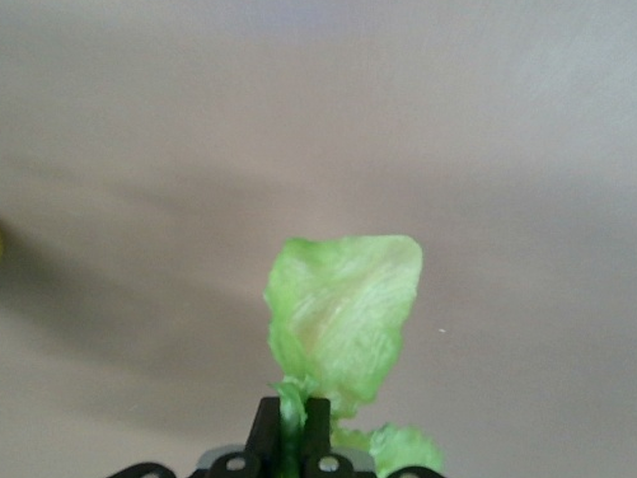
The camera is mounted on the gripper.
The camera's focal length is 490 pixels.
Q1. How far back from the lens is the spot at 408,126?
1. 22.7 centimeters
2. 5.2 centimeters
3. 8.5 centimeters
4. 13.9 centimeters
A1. 1.

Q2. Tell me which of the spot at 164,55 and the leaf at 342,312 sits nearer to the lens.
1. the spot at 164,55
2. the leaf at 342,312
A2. 2.

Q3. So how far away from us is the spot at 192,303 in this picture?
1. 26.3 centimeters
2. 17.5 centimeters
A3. 1.

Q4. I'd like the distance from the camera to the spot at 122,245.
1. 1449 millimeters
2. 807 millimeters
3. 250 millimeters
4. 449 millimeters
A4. 3.

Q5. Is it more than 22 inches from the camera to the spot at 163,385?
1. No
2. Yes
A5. 1.

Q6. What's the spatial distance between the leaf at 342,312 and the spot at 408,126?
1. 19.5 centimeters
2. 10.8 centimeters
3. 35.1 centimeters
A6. 2.

